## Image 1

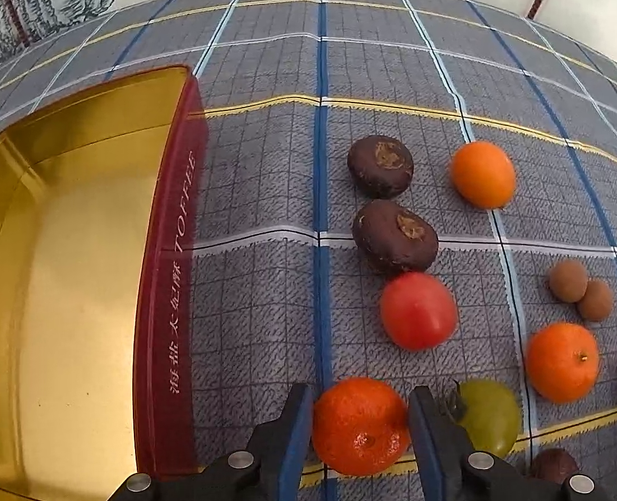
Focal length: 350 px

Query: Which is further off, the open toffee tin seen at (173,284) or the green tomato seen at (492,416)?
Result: open toffee tin
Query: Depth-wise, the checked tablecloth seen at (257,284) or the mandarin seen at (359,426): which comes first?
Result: mandarin
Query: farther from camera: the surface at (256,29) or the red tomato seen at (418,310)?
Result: surface at (256,29)
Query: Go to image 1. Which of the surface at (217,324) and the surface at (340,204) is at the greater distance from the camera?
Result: surface at (340,204)
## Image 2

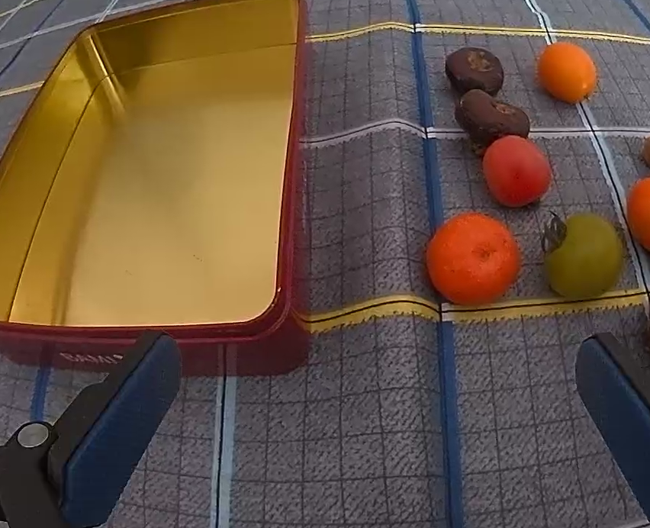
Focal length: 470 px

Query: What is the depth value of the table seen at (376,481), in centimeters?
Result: 15.6
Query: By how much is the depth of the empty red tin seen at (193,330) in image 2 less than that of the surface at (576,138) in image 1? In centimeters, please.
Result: 7.5
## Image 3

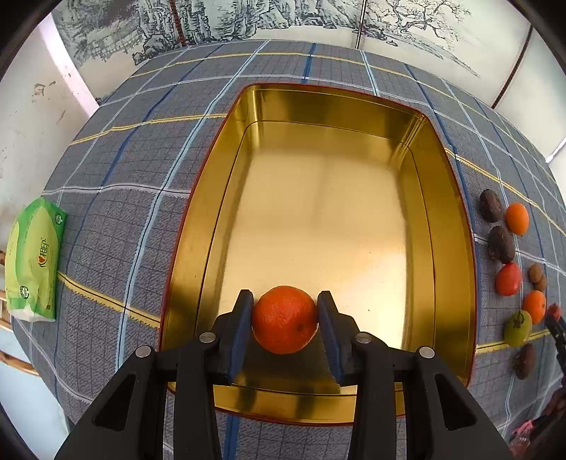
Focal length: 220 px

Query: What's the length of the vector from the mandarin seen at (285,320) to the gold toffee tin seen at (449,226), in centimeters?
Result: 13.6
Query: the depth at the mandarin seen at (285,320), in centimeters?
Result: 10.1
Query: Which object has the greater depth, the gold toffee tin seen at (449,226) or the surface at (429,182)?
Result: surface at (429,182)
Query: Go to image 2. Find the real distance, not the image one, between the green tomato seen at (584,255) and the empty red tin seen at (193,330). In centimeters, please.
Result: 15.3
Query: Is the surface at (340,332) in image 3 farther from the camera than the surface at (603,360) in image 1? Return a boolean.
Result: False
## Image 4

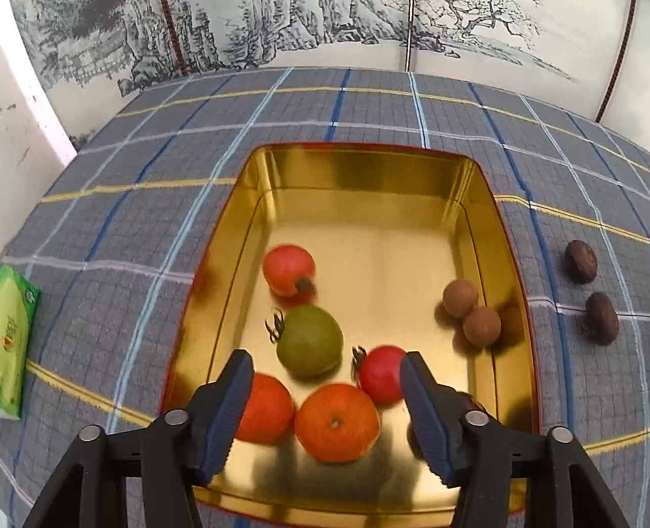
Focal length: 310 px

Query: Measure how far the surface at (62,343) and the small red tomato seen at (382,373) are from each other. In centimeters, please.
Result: 23.7
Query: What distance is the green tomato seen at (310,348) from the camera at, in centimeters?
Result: 15.3
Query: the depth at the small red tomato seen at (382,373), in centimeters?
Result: 14.6
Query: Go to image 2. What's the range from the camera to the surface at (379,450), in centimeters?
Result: 16.1
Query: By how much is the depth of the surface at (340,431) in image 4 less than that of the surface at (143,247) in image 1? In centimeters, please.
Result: 5.1
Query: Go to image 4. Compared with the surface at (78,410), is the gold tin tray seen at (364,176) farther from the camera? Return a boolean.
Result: True
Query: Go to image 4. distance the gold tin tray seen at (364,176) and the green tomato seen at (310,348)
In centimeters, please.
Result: 15.1
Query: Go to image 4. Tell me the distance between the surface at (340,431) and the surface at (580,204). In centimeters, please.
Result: 33.5
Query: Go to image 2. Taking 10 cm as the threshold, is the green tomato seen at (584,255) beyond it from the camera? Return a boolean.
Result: True
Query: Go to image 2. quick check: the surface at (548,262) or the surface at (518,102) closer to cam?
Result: surface at (548,262)
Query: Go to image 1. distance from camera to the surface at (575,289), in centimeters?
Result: 14.5
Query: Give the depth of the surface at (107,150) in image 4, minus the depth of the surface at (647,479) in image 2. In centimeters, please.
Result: 29.5
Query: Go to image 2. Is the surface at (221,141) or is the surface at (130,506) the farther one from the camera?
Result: surface at (221,141)
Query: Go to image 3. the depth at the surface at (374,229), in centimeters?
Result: 16.0
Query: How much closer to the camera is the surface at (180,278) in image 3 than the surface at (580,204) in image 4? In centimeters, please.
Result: 14.5
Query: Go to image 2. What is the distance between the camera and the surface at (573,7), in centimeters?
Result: 31.0
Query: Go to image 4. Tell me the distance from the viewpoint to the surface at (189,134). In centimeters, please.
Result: 34.6
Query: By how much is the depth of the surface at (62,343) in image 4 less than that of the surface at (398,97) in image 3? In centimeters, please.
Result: 6.6
